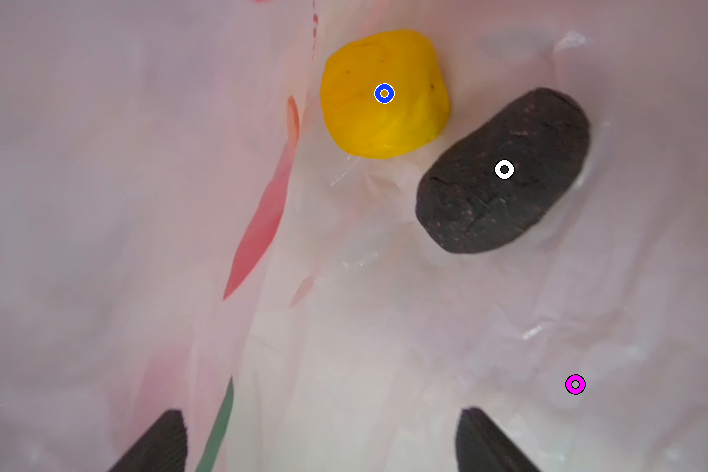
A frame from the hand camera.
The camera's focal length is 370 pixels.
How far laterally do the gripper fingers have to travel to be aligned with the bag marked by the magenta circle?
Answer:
Right by 0.128 meters
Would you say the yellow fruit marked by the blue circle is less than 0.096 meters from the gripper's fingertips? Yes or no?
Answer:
No
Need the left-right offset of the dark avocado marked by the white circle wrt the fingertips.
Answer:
Right by 0.083 meters
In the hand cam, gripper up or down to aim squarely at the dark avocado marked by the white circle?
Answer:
Up
